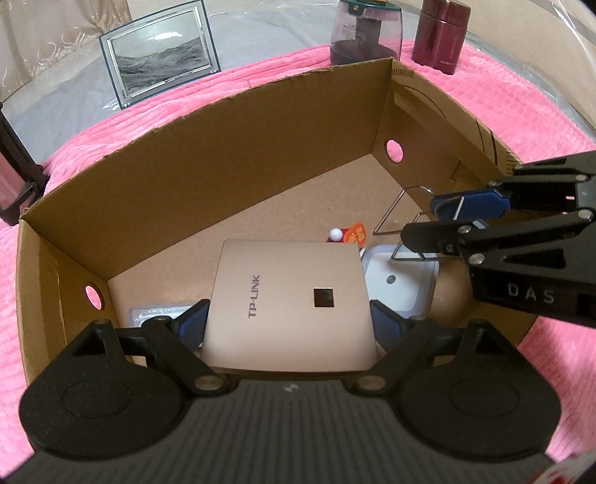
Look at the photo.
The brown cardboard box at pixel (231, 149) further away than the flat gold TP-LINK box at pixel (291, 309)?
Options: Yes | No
Yes
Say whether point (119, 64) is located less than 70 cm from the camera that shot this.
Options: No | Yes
Yes
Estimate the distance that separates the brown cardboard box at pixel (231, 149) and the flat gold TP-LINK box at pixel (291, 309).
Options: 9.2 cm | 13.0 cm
13.0 cm
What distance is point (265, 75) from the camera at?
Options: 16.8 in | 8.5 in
16.8 in
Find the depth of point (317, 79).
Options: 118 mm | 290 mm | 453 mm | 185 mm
185 mm
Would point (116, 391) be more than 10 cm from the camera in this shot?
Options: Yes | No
No
